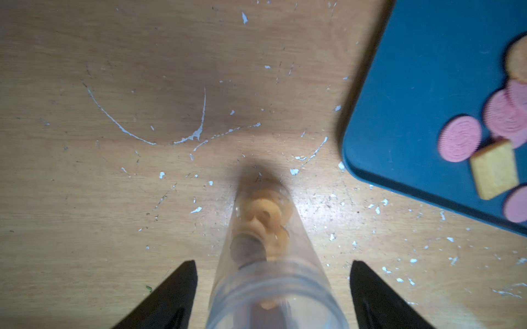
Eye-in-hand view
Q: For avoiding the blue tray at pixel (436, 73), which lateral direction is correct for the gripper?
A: left
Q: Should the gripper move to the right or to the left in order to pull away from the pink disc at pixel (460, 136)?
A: left
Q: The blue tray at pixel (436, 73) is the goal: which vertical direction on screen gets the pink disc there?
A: up
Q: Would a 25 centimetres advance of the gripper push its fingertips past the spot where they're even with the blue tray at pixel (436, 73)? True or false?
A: true
